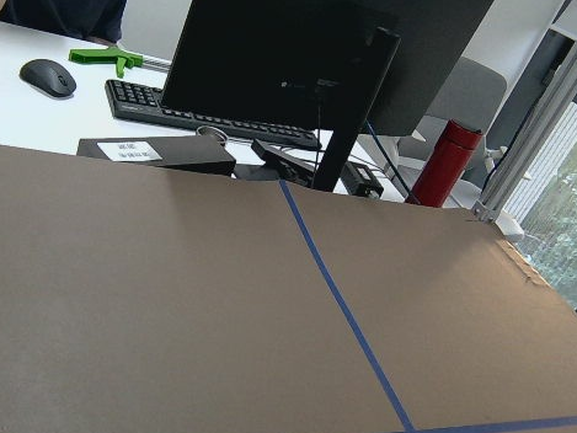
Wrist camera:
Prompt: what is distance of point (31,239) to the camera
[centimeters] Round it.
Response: 53

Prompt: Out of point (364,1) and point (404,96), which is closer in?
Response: point (364,1)

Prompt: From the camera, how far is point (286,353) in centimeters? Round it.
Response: 53

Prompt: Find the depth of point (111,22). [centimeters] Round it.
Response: 149

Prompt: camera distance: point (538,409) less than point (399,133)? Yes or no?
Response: yes

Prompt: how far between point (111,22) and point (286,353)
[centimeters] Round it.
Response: 124

